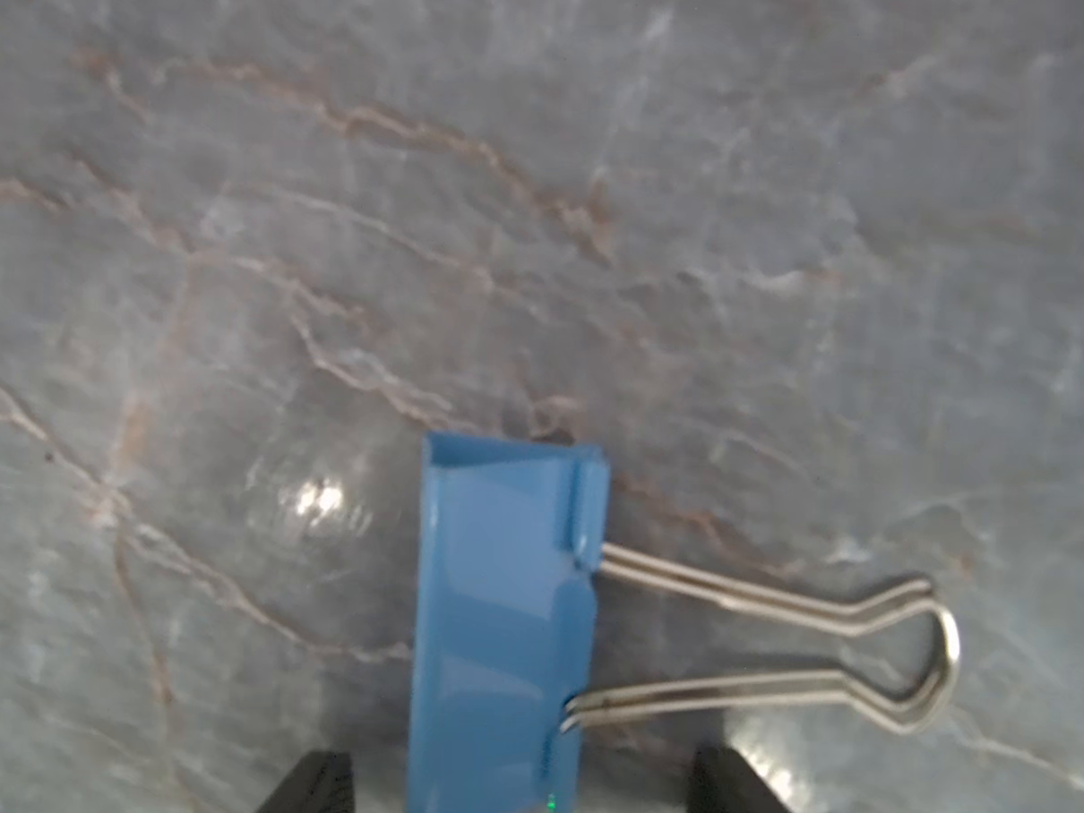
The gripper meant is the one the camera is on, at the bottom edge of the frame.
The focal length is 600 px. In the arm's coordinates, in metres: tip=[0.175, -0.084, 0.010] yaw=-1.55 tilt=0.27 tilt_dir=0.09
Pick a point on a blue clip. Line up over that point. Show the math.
Blue clip: at (499, 637)
Where the gripper would land: (508, 780)
Error right in the image ≈ -0.001 m
Error up in the image ≈ 0.027 m
Image right, in the arm's axes = (cos(yaw), sin(yaw)) = (cos(-1.55), sin(-1.55)) = (0.021, -1.000)
Image up, in the arm's axes = (-sin(yaw), cos(yaw)) = (1.000, 0.021)
Move = error right × image right + error up × image up = -0.001 × (0.021, -1.000) + 0.027 × (1.000, 0.021) = (0.027, 0.002) m
Target = tip + move = (0.175, -0.084) + (0.027, 0.002) = (0.202, -0.082) m
Distance to move = √(0.027² + 0.002²) = 0.027 m
Lined up already (within 0.02 m)? 0.027 ≥ 0.02, so no
